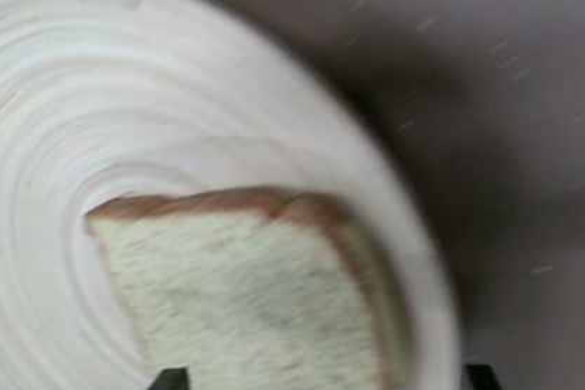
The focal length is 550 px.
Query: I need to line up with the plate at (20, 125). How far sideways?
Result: Left by 150 mm
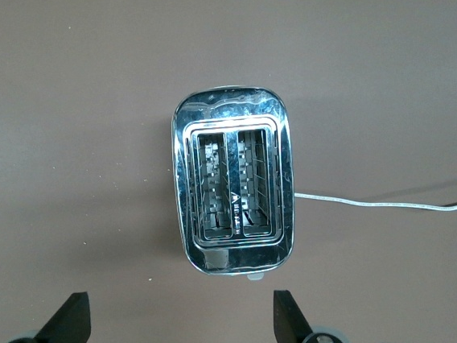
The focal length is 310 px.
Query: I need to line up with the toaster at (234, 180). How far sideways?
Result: Right by 56 mm
